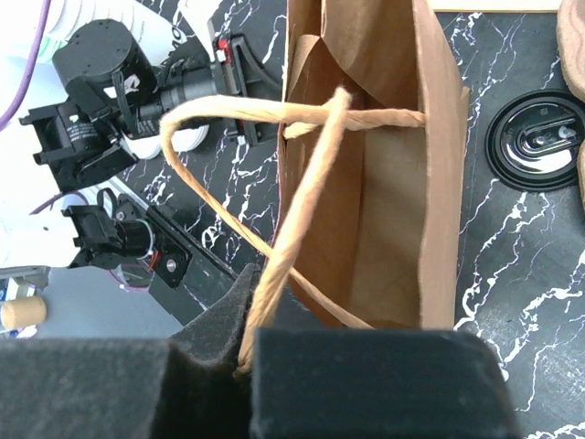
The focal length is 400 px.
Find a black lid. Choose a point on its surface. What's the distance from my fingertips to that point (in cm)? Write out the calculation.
Where the fingertips would meet: at (261, 270), depth ≈ 14.9 cm
Black lid: at (541, 125), depth ≈ 33.7 cm
Ahead = object depth - fingertip depth = 33.7 - 14.9 = 18.8 cm
Right of the fingertips ≈ 23.1 cm
Down from the fingertips ≈ -10.2 cm
Distance = sqrt(ahead^2 + right^2 + down^2) = sqrt(18.8^2 + 23.1^2 + (-10.2)^2) = 31.5 cm
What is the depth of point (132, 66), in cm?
32.6
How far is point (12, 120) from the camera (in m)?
0.370
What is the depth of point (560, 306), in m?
0.355
